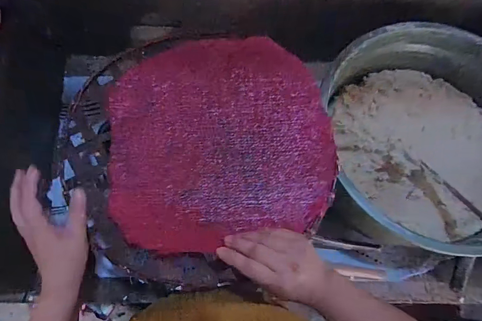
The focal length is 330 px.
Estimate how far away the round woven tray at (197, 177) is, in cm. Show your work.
Opposite edges: (58, 162), (337, 162)
Actual span: about 39.6 cm
Span in pixels = 337 - 58 = 279 px
Depth = focal length * actual span / span in pixels = 330 * 39.6 / 279 = 46.8 cm
